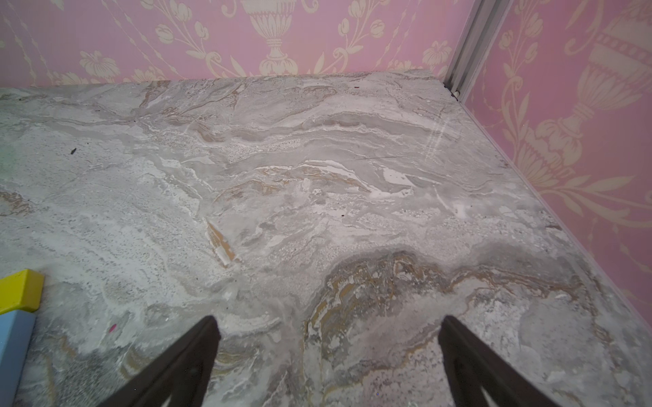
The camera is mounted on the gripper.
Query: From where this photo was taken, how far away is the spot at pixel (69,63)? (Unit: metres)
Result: approx. 0.35 metres
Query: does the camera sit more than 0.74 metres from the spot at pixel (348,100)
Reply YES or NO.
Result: NO
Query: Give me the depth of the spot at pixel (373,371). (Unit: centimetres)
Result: approx. 15 centimetres
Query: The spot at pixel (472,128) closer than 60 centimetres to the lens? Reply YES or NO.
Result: YES
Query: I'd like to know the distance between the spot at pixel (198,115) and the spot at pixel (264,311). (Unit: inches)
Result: approx. 11 inches
